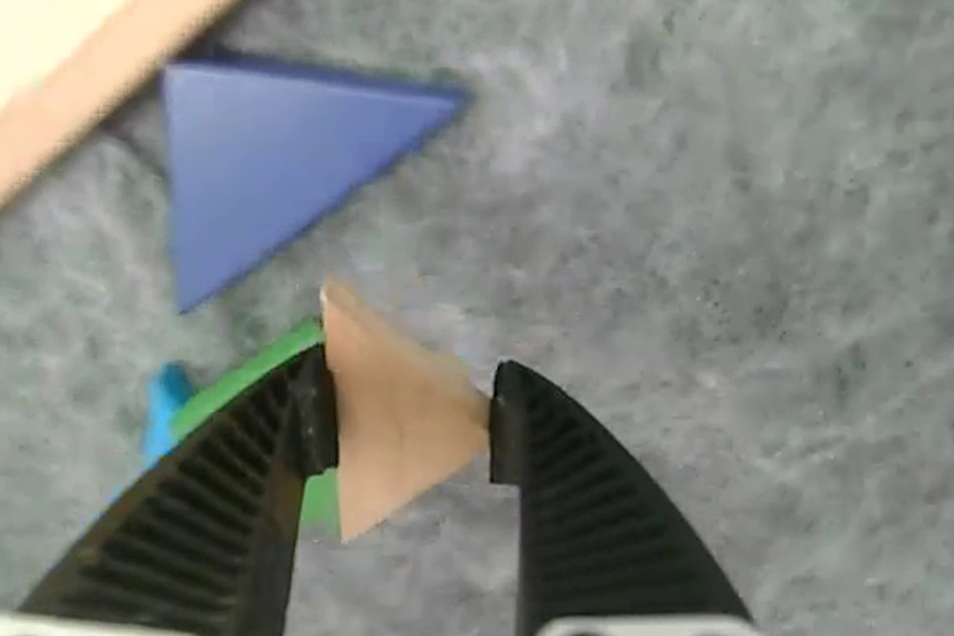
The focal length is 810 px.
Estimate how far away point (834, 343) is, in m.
0.16
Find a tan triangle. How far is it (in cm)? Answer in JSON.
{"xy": [409, 407], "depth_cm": 12.6}
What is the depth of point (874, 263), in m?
0.15
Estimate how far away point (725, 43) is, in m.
0.13
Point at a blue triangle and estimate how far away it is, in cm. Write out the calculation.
Location: (272, 141)
Endpoints: (219, 59), (331, 211)
Apparent span = sqrt((331 - 219)^2 + (211 - 59)^2) = 189 px
Physical span ≈ 3.1 cm
Distance = focal length * physical span / apparent span = 810 * 3.1 / 189 = 13.3 cm
